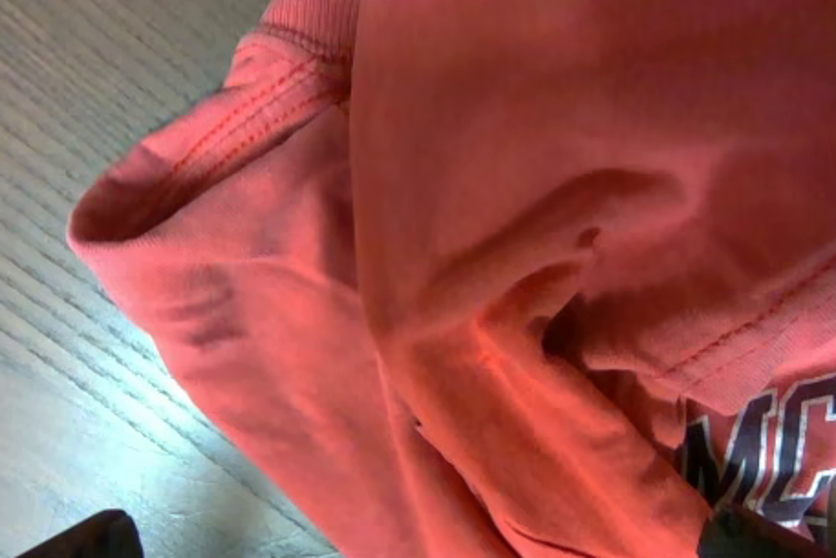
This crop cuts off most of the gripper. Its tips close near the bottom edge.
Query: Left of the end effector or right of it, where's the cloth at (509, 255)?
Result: right
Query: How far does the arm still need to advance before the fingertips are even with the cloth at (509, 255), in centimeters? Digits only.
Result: 5.9
